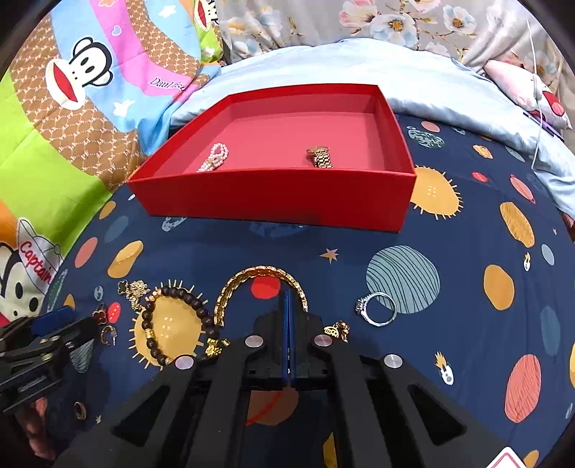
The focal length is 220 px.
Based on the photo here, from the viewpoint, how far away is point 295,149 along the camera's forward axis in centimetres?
23.6

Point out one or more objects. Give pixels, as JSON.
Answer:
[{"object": "gold chain", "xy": [227, 294]}]

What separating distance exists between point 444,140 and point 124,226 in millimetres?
418

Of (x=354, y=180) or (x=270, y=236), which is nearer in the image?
(x=354, y=180)

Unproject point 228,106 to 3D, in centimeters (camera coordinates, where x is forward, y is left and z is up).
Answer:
(30.9, 10.0, 22.3)

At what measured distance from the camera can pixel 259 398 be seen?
0.097 meters

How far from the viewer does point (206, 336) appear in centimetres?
12.3

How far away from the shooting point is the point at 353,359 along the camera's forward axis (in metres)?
0.066

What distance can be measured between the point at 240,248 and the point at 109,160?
1.135 ft

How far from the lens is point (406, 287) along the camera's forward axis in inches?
4.75

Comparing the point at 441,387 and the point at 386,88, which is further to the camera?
the point at 386,88

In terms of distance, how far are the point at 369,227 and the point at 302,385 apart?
114mm

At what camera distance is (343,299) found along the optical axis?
125 mm

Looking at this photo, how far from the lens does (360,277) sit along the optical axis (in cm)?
13.1

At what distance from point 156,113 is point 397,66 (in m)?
0.667

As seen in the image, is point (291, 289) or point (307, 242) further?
point (307, 242)

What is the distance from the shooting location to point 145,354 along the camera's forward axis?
117 millimetres

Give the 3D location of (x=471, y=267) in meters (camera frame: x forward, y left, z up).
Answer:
(0.117, -0.129, -0.018)
